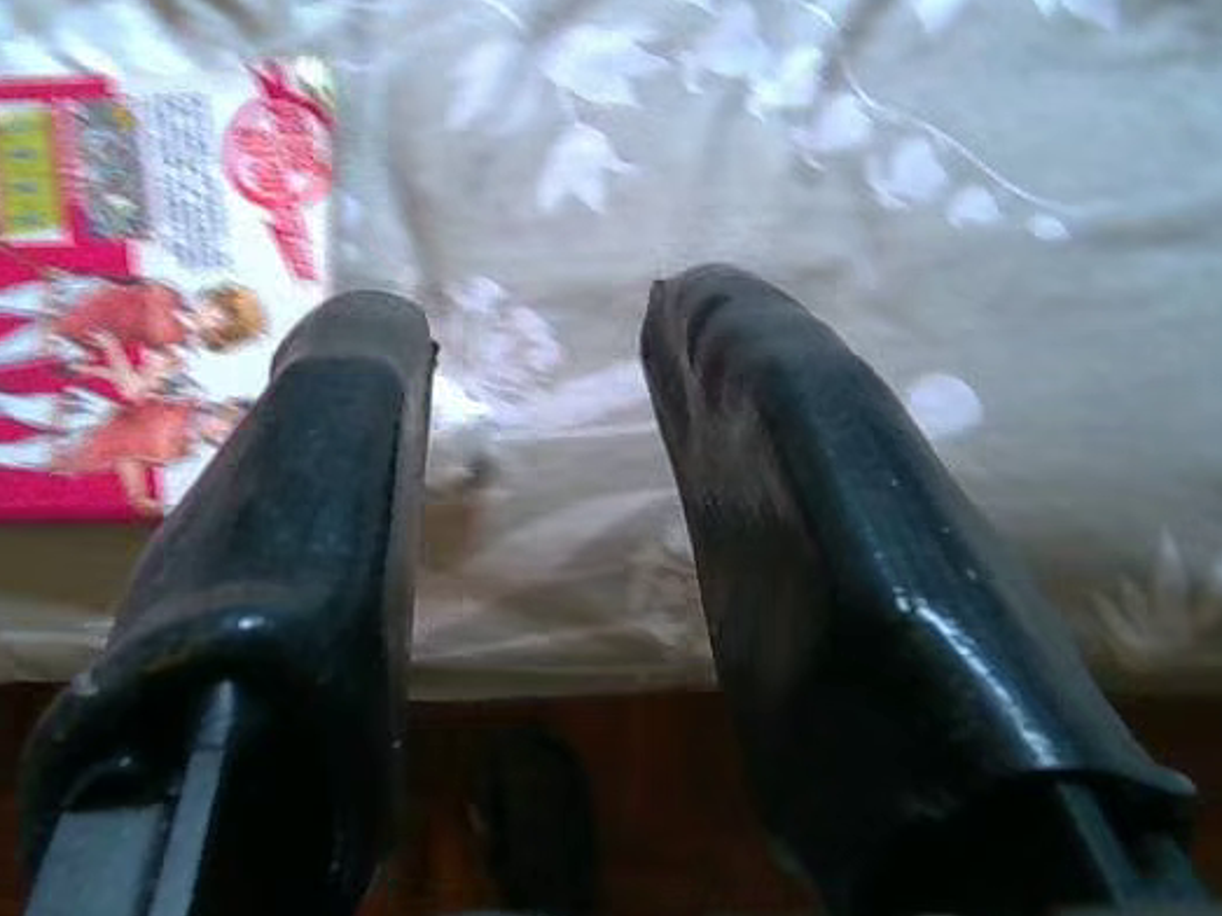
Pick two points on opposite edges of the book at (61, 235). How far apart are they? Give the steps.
Actual span: about 14.8 cm
Endpoints: (61, 78), (61, 519)
Span in the image = 519 - 78 = 441 px
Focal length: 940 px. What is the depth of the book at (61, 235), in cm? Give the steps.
Depth = focal length * actual span / span in the image = 940 * 14.8 / 441 = 31.5 cm
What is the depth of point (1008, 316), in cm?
30.1
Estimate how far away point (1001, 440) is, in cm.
29.6
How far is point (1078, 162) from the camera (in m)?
0.307
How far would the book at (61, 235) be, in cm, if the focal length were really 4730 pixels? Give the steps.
Depth = focal length * actual span / span in the image = 4730 * 14.8 / 441 = 158.7 cm
